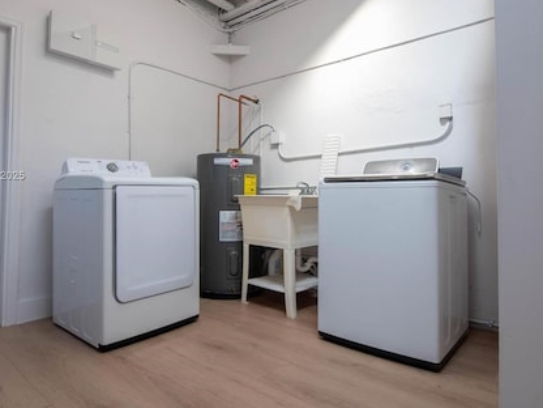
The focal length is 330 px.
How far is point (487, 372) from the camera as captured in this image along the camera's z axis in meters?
1.45

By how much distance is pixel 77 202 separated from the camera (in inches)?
69.8

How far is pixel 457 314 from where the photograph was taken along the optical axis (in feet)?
5.46

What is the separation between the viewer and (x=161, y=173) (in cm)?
268

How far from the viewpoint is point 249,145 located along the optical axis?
3.13 meters

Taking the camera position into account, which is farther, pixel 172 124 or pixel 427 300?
pixel 172 124

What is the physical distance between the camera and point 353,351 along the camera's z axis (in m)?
1.66

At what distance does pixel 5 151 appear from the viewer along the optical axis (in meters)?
1.94

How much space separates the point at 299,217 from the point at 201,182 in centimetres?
86

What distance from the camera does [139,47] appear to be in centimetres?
249

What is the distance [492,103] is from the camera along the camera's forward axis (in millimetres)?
1833

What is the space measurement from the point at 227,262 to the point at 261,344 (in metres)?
0.89

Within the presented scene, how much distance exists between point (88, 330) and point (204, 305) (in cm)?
80

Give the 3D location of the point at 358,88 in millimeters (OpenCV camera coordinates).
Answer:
(637, -856, 2372)

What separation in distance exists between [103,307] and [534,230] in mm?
1687

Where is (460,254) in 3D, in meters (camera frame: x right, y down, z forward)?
(0.95, 0.24, 1.70)

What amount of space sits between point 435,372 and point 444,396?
0.18 metres

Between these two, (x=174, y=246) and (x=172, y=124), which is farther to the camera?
(x=172, y=124)

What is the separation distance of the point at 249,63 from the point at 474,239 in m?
2.34

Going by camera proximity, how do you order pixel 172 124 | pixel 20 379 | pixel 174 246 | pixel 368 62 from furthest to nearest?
1. pixel 172 124
2. pixel 368 62
3. pixel 174 246
4. pixel 20 379

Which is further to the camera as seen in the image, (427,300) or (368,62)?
(368,62)

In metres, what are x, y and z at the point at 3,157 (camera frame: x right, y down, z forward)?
(-1.56, -0.28, 1.94)

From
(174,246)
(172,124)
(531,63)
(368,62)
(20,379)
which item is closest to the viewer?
(531,63)
